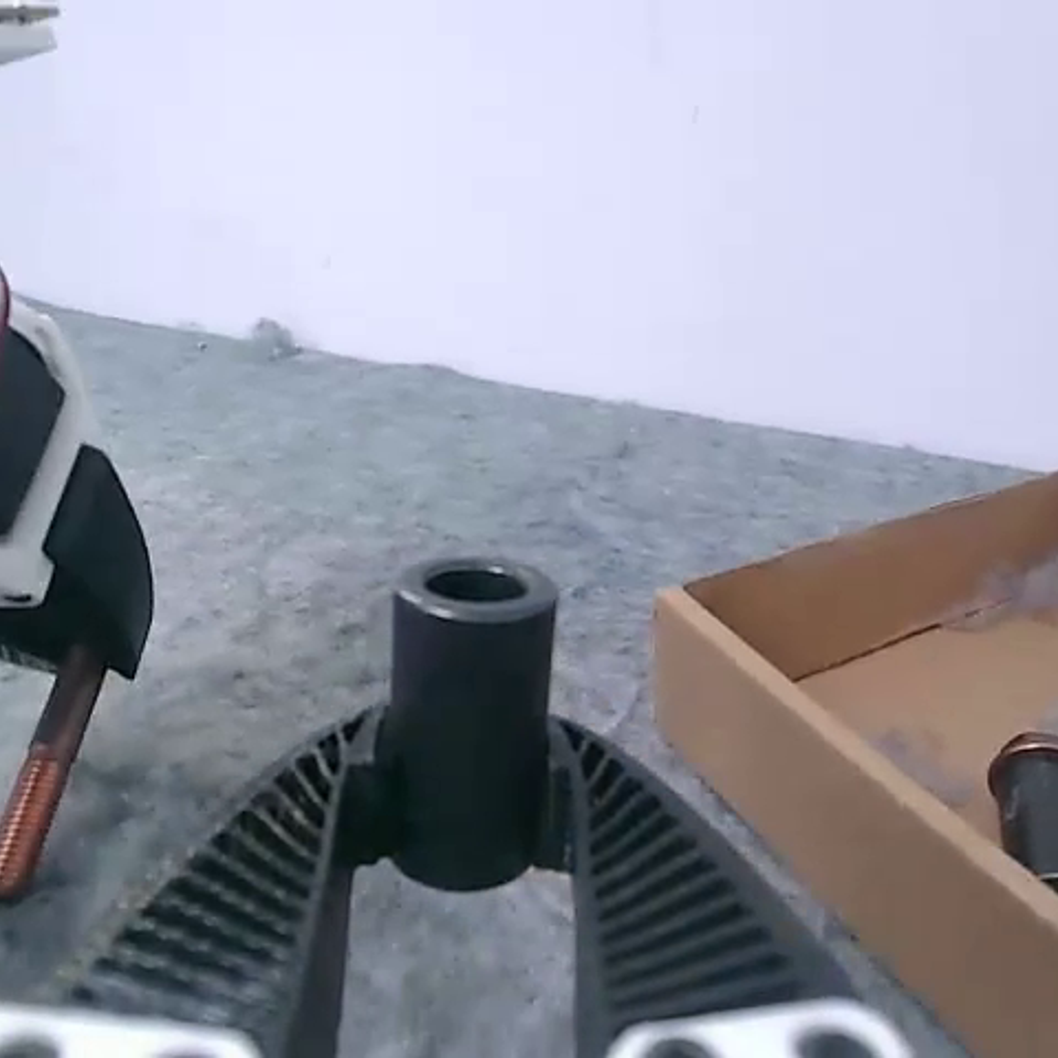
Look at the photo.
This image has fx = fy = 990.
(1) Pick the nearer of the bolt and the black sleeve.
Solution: the black sleeve
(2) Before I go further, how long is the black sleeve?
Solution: around 4.0 centimeters
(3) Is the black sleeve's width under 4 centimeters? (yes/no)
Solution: yes
